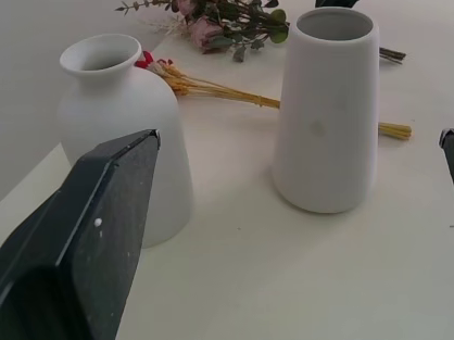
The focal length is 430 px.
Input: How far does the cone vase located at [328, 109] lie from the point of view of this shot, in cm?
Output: Looks like 27.5 cm.
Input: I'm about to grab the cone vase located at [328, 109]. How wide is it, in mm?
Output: That'd be about 65 mm.
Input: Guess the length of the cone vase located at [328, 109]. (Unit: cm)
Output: 14.8 cm, roughly.
